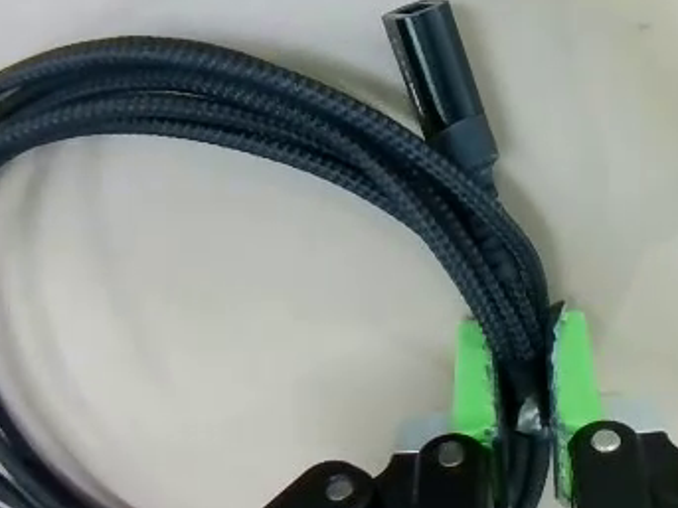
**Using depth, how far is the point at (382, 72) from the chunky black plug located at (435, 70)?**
about 1.3 centimetres

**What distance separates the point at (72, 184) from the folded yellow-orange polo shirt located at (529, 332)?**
not found

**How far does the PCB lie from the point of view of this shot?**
no PCB in this image

